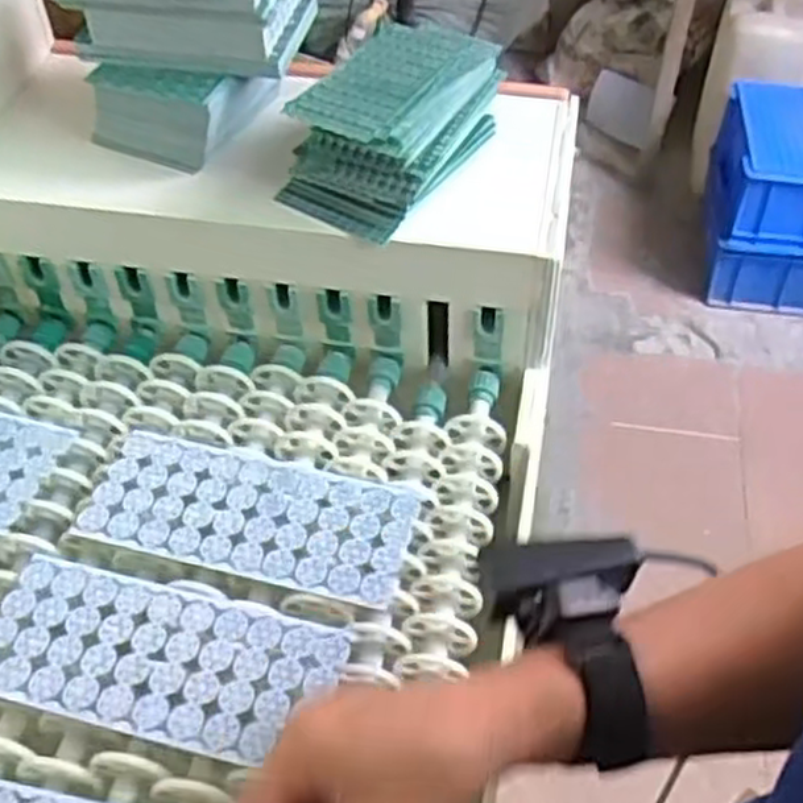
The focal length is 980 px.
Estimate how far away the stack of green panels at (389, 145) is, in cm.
67.0
